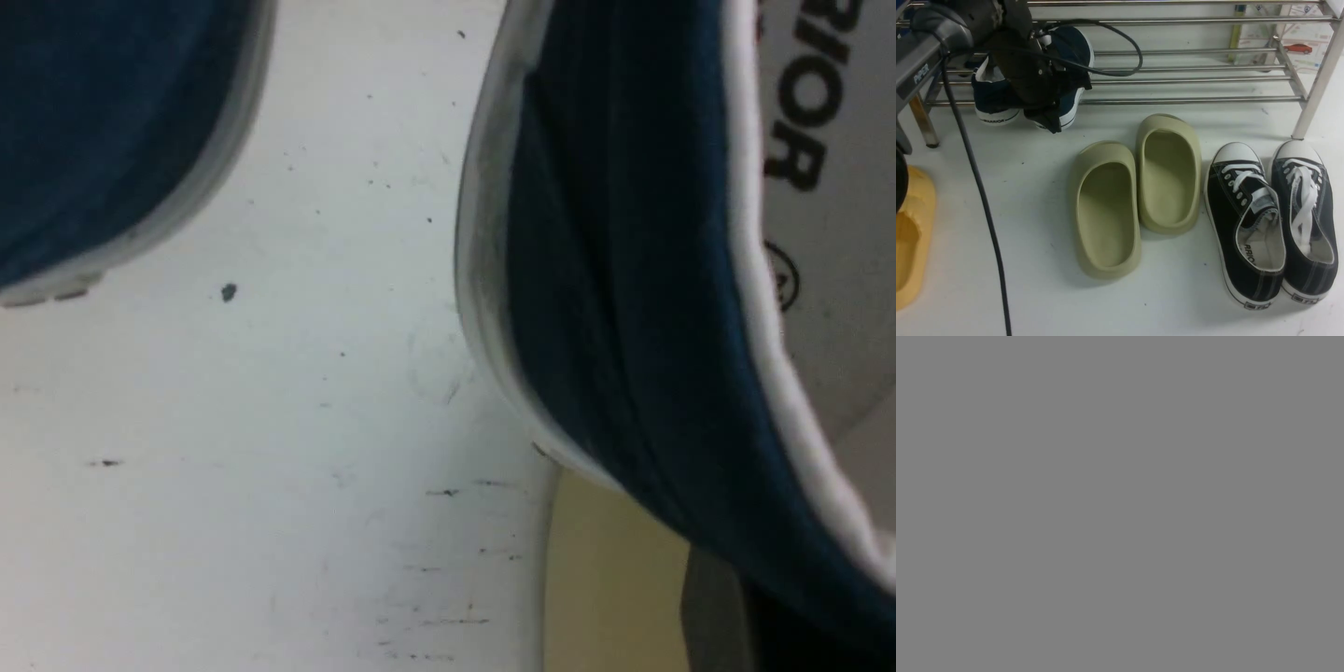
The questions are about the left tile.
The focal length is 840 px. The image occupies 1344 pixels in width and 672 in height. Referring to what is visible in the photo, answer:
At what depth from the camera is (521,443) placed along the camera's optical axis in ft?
0.677

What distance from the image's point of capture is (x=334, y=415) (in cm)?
19.5

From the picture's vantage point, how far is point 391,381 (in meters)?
0.196

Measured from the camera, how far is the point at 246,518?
0.193 m

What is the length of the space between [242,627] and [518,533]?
0.229 feet

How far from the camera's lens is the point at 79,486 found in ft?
0.603

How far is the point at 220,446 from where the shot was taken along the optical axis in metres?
0.190

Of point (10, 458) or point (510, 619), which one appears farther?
point (510, 619)

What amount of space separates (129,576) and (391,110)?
121 mm

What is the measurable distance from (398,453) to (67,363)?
0.076m

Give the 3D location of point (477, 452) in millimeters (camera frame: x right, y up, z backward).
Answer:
(7, -28, -204)

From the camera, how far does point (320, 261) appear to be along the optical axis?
188 millimetres

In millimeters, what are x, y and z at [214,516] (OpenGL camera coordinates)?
(-53, -42, -192)

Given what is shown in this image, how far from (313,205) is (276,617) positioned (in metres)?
0.098

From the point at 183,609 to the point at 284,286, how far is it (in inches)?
3.09

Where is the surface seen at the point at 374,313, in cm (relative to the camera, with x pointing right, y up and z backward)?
(-1.7, 0.5, -19.3)

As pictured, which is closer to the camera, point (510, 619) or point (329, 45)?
point (329, 45)

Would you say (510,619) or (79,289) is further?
(510,619)

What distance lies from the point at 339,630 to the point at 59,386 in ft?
0.284

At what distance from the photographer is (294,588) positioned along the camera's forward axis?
19.9 cm

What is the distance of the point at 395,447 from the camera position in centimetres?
19.9
